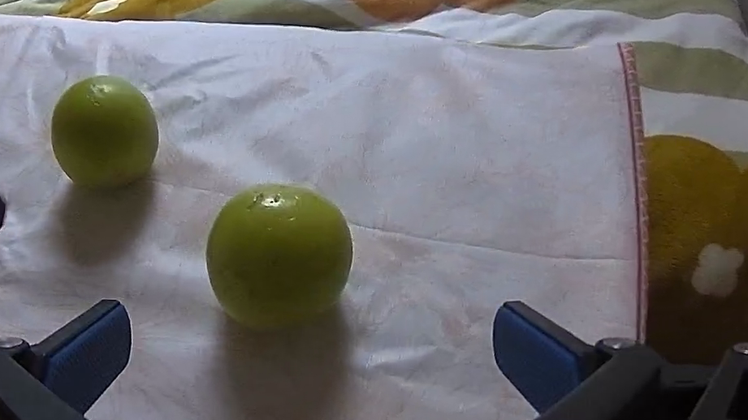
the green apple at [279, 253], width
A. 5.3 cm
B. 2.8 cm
A.
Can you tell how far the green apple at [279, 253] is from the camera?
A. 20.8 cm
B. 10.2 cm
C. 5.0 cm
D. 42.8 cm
A.
